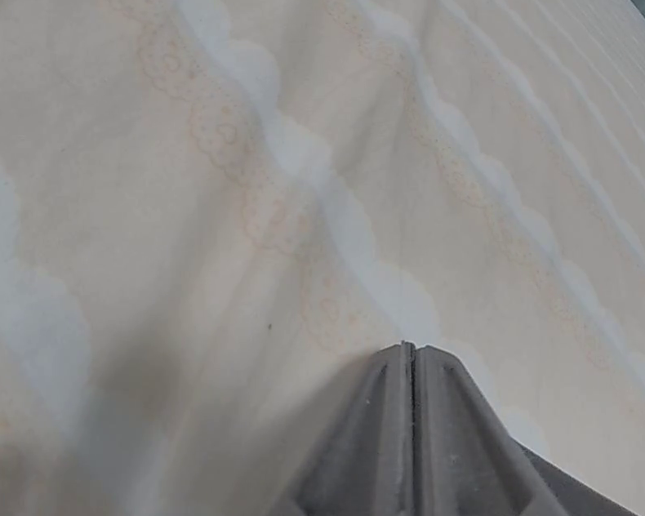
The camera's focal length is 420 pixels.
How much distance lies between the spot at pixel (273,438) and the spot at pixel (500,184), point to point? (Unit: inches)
5.1 in.

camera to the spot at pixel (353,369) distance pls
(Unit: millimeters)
107 mm.

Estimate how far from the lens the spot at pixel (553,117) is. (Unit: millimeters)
213 mm.

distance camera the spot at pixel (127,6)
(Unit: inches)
4.2 in.

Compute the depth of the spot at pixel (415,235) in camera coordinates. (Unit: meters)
0.131 m.

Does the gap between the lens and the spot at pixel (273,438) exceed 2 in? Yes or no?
Yes.

